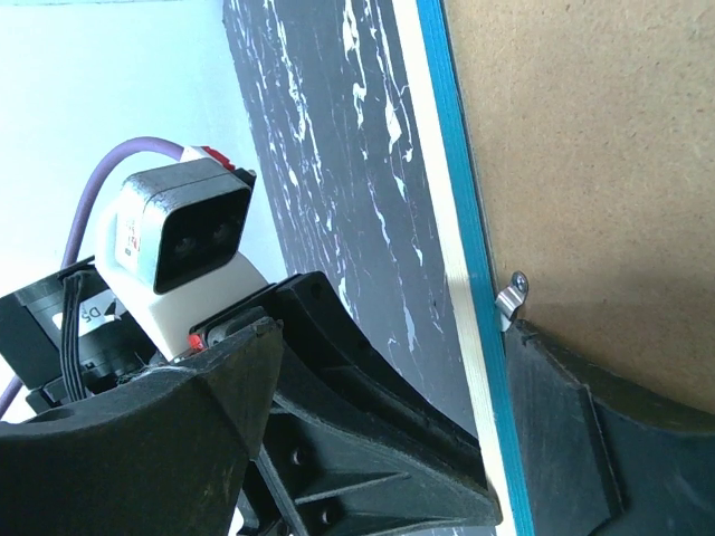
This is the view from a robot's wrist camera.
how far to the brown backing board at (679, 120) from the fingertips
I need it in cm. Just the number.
9.5
